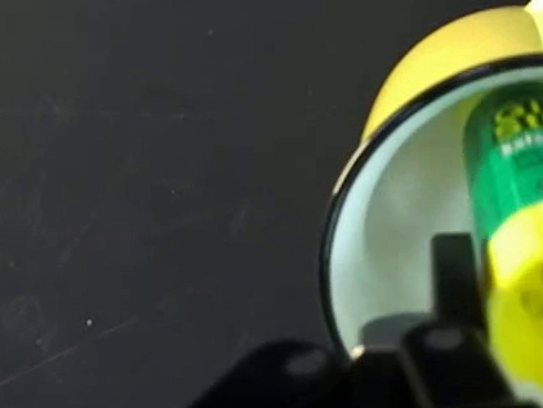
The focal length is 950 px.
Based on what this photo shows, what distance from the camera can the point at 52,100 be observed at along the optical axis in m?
0.29

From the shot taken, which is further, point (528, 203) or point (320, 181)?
point (320, 181)

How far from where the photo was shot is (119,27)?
0.28m

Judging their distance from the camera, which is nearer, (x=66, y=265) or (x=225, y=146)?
(x=225, y=146)

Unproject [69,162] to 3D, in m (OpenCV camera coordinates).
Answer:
(-0.059, -0.013, 0.294)

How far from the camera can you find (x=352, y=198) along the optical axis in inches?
7.52

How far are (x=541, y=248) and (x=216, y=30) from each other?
0.490 ft

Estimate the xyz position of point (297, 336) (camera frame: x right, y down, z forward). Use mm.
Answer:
(9, 42, 305)

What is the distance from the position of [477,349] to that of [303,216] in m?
0.17

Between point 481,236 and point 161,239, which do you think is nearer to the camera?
point 481,236

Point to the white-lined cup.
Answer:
[463,47]

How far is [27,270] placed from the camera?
12.22 inches

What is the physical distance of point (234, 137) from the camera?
0.28 meters

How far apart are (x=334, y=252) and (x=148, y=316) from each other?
0.425 ft

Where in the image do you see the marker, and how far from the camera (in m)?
(541, 162), 0.166 m

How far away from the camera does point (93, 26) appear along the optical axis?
0.28 meters

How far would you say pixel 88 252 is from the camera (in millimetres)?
304

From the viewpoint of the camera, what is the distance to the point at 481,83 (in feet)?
0.60

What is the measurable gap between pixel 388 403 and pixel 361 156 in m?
0.07
